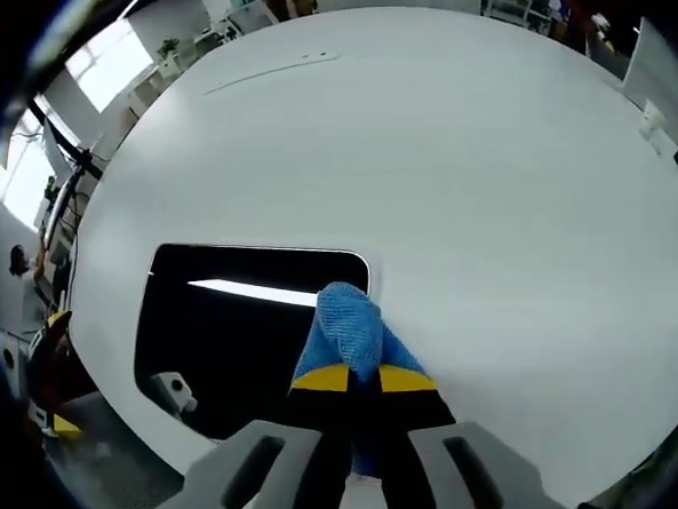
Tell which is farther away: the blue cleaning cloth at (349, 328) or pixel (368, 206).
pixel (368, 206)
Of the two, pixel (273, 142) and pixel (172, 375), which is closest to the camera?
pixel (172, 375)
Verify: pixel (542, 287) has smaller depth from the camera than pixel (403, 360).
no
